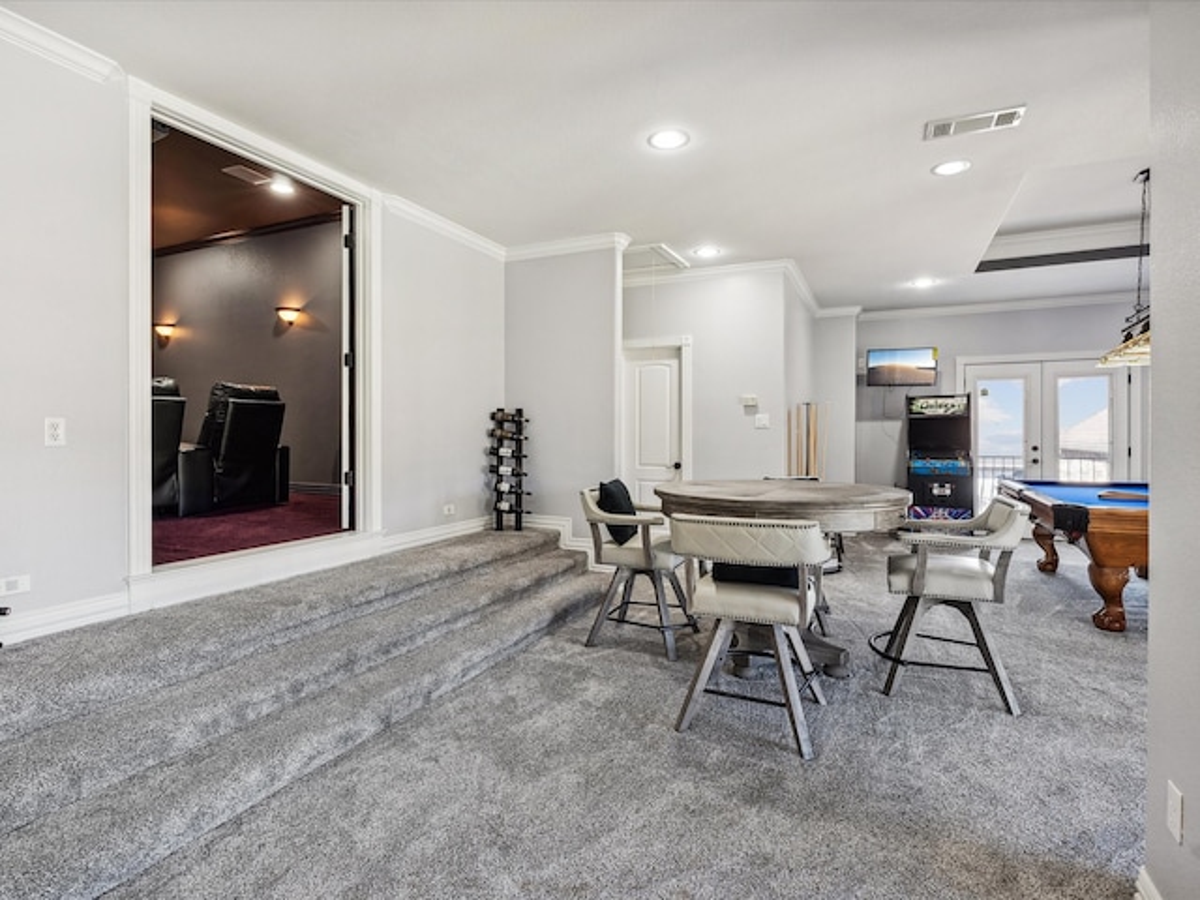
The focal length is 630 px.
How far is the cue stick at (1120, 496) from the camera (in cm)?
444.1
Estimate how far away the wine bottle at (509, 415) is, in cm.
518.9
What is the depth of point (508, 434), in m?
5.188
